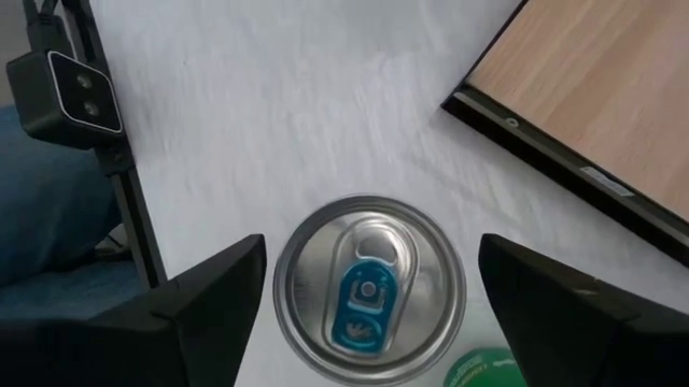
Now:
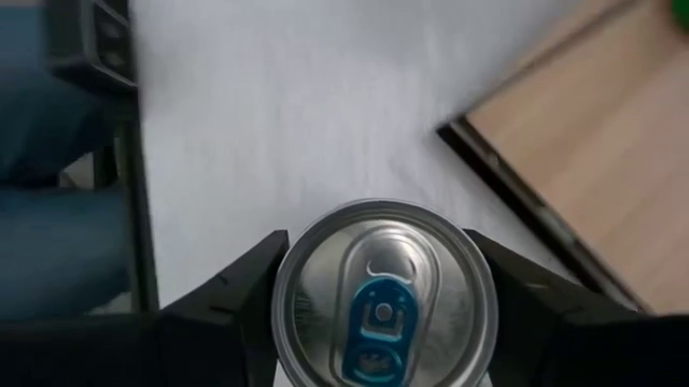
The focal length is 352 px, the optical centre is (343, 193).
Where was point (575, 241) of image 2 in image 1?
[635, 195]
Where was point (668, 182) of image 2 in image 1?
out of view
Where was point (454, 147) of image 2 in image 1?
[467, 120]
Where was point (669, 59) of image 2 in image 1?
out of view
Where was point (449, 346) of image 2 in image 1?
moved
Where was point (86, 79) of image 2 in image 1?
[67, 135]
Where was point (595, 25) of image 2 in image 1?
out of view
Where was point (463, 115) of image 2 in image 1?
[465, 81]
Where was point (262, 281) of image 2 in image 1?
on the gripper
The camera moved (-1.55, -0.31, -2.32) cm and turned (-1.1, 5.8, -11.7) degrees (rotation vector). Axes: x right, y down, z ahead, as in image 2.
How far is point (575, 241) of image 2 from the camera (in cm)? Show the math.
In image 1: (635, 195)
Lens distortion: small
With the camera's turn undone = (635, 195) rotated by (1.1, -5.8, 11.7) degrees = (574, 240)
Shift in x = 574 - 575 = -1 px, too small to triangulate
Estimated depth ~ 22.9 cm
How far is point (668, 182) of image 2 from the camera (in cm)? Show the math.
In image 1: out of view, so can't triangulate
Estimated depth ~ 21.9 cm
